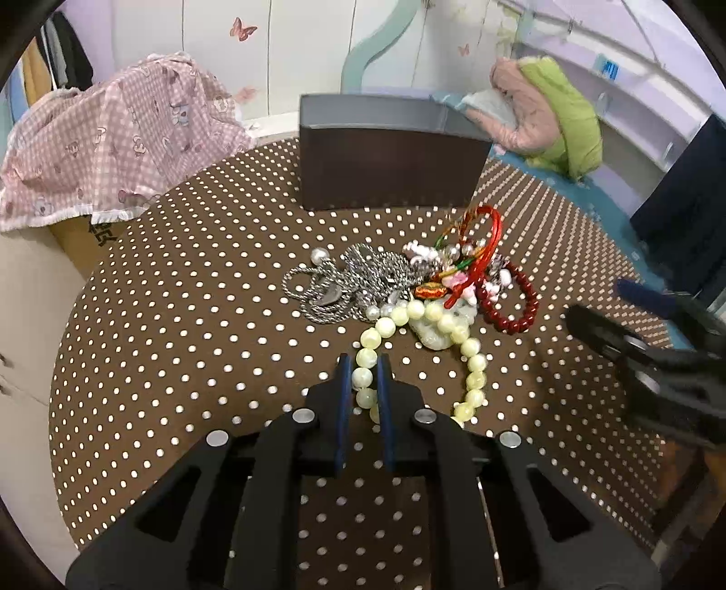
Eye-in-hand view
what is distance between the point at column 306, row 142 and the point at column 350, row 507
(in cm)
19.9 cm.
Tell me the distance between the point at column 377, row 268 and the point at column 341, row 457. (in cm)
11.1 cm.
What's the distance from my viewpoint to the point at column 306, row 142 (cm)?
15.5 cm.
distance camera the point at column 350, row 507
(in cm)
9.3 cm.
